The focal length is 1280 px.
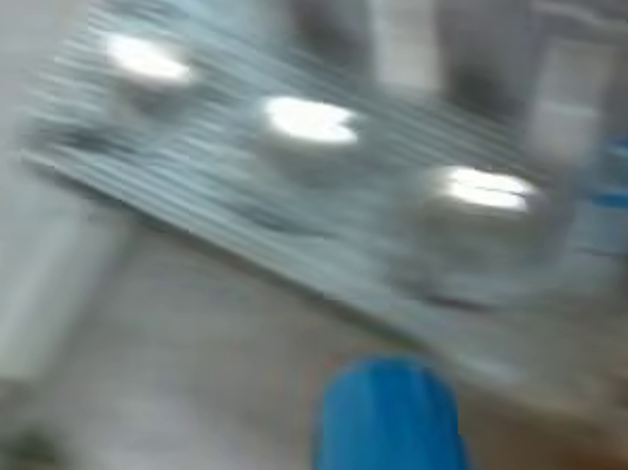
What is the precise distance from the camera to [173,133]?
1.237ft

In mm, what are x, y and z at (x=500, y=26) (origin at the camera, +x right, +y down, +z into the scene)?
(54, -60, 371)

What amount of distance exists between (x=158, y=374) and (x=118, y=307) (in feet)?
0.087

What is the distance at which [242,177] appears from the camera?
370 mm

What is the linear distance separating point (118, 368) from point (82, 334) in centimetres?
1.7

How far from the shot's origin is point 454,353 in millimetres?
347

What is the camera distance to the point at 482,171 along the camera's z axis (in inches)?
14.18

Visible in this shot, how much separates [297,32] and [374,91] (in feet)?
0.098

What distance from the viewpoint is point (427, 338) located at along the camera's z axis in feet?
1.145

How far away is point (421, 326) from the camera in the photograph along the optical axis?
35.0 cm

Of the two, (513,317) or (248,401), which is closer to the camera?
(513,317)

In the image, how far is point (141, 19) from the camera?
0.387m

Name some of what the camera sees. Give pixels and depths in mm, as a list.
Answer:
- metal fixture (492, 76): 367 mm

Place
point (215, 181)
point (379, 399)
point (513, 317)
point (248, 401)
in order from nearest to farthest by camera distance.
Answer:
point (379, 399) → point (513, 317) → point (215, 181) → point (248, 401)

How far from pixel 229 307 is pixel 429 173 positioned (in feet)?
0.298

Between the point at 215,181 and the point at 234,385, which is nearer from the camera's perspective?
the point at 215,181

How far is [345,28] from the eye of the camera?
1.237ft

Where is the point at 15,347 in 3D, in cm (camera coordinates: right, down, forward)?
(-9.3, 3.5, 39.9)
